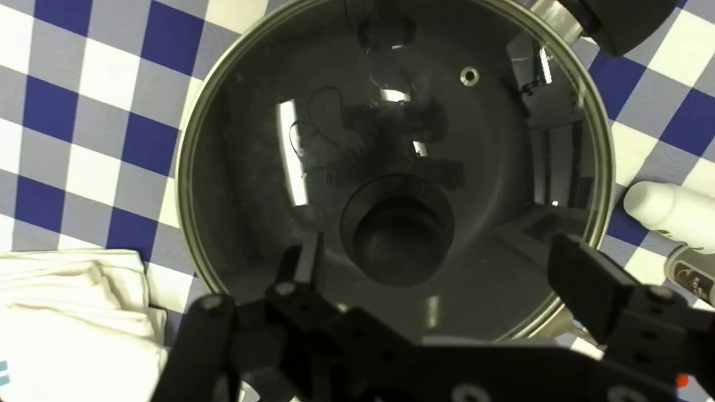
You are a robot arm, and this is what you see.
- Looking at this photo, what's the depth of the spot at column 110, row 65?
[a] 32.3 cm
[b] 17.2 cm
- a
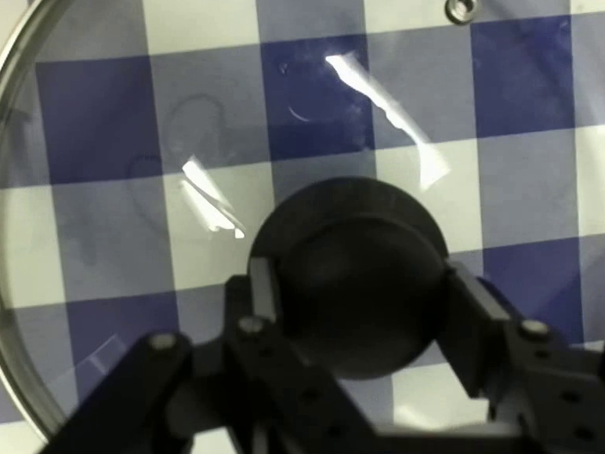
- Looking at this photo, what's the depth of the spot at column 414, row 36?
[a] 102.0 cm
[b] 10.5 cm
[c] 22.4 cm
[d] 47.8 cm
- c
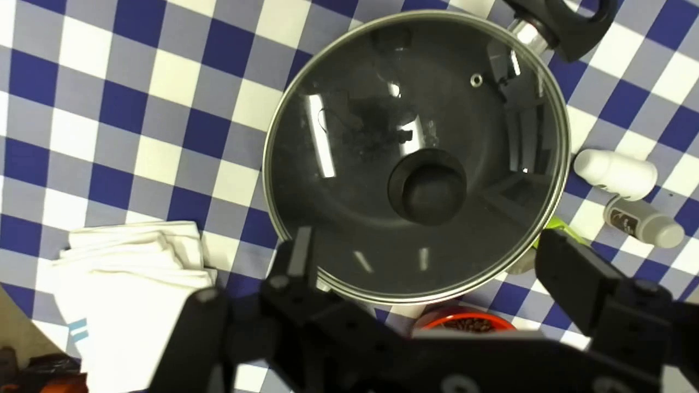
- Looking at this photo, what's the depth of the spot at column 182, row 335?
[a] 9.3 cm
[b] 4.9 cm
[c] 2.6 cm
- a
